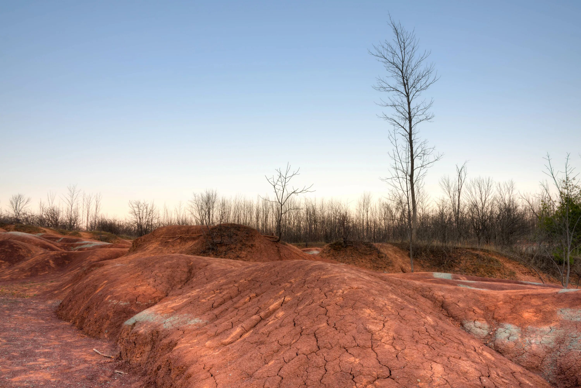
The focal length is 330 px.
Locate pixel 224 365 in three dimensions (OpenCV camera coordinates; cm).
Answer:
(-79, 207, 398)

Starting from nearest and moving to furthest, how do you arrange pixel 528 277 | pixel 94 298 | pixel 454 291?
pixel 454 291 < pixel 94 298 < pixel 528 277

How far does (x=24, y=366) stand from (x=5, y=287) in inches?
438

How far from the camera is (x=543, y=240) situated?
16922 mm

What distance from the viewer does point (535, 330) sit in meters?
4.58

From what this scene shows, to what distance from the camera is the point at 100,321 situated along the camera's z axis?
23.9ft

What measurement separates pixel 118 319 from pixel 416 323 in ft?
20.3

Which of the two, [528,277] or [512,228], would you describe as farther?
[512,228]

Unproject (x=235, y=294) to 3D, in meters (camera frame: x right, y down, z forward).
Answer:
(-1.09, 1.97, 6.46)

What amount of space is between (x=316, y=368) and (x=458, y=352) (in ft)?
5.27

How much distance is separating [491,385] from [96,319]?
7.68 m

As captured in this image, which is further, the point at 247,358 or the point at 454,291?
the point at 454,291

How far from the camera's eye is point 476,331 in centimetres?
486

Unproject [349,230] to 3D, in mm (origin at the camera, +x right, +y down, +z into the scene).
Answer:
(4158, 2574, 23281)

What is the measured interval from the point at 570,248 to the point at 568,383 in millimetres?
14247

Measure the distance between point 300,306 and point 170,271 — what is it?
18.0 feet

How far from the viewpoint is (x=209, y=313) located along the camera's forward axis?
19.2ft

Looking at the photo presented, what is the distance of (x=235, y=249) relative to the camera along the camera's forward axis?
15859 millimetres

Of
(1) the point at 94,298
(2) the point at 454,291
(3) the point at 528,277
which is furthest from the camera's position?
(3) the point at 528,277

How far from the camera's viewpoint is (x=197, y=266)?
9484 millimetres

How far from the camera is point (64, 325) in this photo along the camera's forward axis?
8.06 meters

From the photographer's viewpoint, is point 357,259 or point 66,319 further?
point 357,259

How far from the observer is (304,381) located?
10.8 ft
